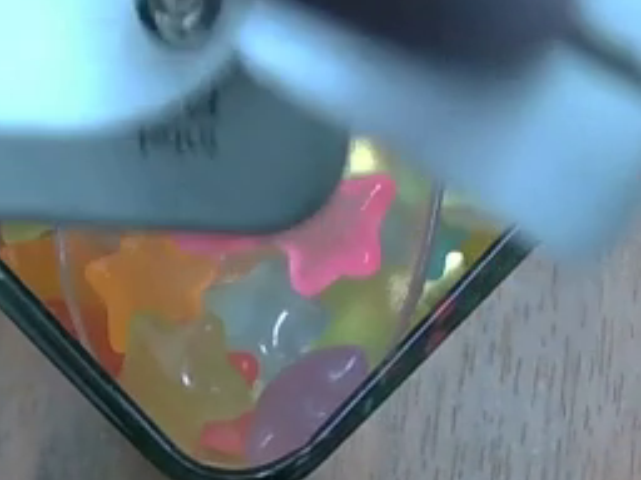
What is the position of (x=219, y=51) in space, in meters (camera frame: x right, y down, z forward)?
(-0.006, -0.011, 0.058)

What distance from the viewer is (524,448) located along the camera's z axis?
0.177 meters

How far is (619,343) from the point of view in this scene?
183 mm

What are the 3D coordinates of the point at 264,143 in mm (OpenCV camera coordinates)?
(-4, -6, 66)

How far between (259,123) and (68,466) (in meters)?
0.123

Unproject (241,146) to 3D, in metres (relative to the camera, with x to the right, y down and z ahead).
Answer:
(-0.005, -0.006, 0.066)

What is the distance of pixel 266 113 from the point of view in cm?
6.5

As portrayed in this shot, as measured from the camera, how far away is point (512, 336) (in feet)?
0.598

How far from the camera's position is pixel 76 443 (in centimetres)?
17.1

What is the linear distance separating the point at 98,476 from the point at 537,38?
0.446 feet

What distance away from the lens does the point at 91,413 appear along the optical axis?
0.173 metres

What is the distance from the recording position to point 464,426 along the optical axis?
17.7 centimetres

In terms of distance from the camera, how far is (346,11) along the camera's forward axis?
5.6 cm

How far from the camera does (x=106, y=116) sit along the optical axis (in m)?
0.061
